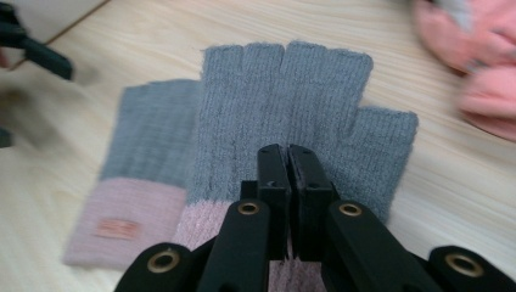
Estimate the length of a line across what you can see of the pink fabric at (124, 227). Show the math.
True size ≈ 5.8 cm
Opposite edges: (119, 268), (130, 179)
Size in pixels = √((130 − 119)² + (268 − 179)²) = 90 px
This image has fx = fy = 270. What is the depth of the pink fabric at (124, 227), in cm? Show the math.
Depth = focal length × true size / size in pixels = 270 × 5.8 / 90 = 17.4 cm
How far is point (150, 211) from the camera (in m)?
0.173
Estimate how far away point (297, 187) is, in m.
0.080
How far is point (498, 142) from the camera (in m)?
0.167
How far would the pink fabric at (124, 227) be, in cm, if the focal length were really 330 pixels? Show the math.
Depth = focal length × true size / size in pixels = 330 × 5.8 / 90 = 21.3 cm
